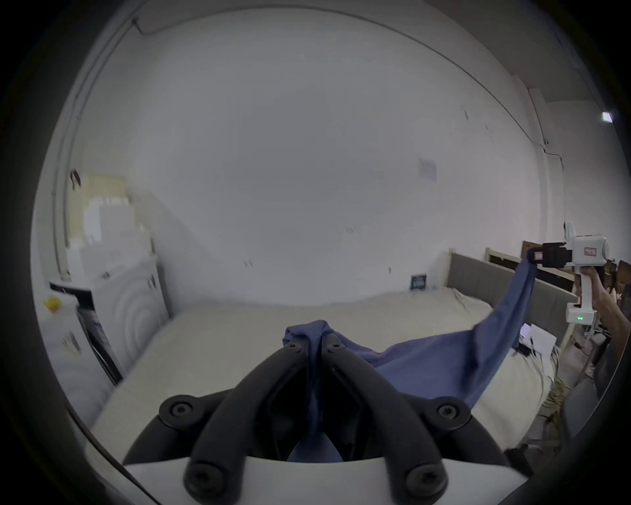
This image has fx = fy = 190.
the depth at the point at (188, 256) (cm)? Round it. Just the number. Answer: 103
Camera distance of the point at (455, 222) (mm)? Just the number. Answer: 1374
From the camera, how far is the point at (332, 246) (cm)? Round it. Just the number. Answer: 120
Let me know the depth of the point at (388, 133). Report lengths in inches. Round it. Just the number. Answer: 44
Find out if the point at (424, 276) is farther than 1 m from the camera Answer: Yep.
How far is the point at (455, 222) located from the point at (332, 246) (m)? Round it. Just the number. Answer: 1.19
